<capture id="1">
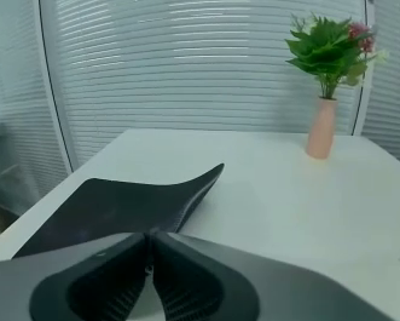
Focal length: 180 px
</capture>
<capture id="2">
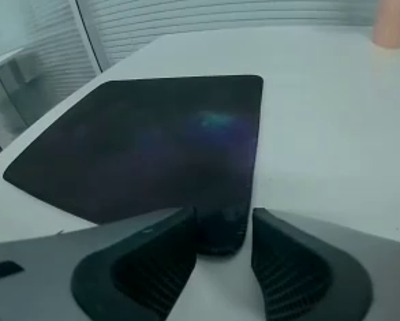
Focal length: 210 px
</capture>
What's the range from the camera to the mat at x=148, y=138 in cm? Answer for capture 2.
20.3
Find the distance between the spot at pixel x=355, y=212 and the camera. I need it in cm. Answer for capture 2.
11.3
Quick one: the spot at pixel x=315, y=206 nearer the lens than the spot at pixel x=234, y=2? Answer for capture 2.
Yes
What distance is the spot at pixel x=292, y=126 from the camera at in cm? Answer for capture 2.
17.6
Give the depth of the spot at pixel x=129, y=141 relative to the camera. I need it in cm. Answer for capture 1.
49.3
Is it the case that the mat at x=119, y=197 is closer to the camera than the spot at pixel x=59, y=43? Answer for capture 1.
Yes
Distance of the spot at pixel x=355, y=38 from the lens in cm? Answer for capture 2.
28.2
